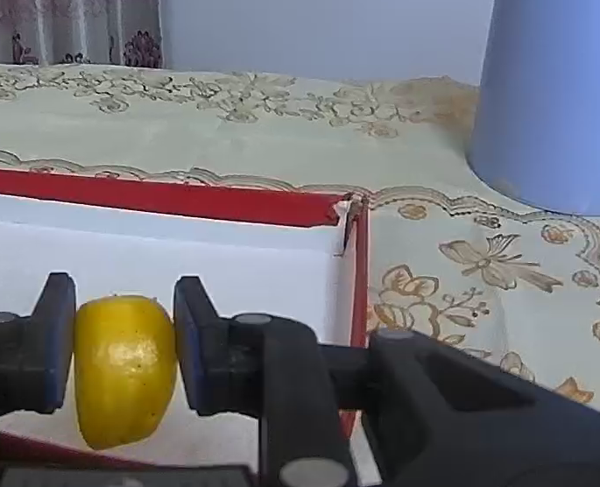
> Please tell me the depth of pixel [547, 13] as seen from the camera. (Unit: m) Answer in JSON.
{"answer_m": 0.395}
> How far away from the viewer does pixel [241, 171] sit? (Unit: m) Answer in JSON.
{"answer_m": 0.459}
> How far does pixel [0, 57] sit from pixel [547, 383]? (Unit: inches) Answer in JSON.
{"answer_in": 45.1}
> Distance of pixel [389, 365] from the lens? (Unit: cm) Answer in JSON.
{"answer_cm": 8.9}
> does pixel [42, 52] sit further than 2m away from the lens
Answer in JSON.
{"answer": false}
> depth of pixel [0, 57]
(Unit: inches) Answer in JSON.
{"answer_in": 43.6}
